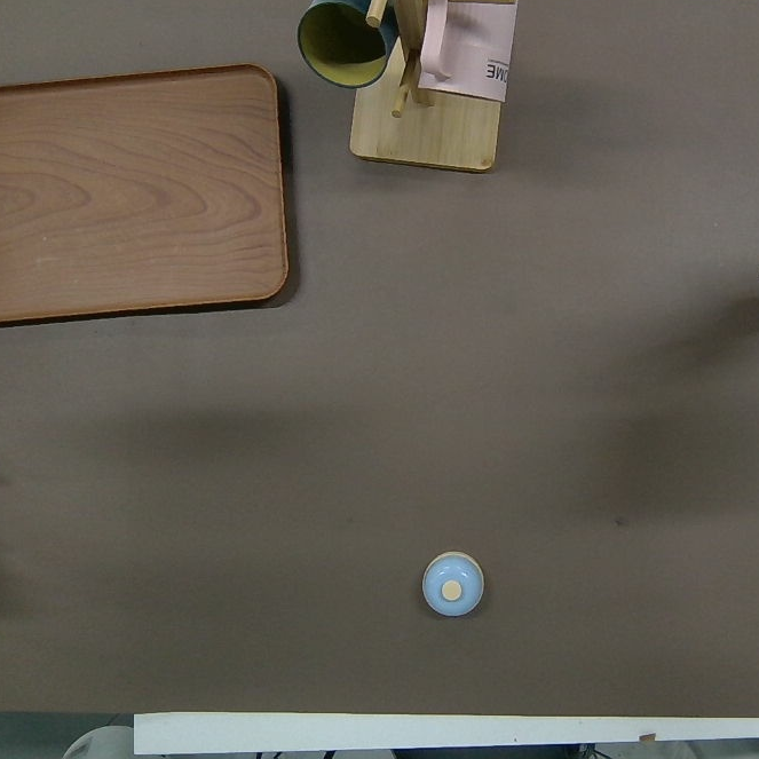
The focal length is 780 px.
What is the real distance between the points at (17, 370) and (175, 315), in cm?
17.8
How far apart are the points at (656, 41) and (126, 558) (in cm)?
80.4
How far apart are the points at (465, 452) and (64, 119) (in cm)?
57.9
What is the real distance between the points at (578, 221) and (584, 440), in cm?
24.1
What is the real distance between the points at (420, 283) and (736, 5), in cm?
47.6
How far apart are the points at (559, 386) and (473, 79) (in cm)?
33.2
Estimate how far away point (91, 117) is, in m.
0.874
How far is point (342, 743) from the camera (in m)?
0.815
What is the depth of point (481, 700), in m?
0.817
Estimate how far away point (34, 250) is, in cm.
85.1
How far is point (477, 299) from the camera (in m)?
0.857
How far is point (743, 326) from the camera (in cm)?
85.3
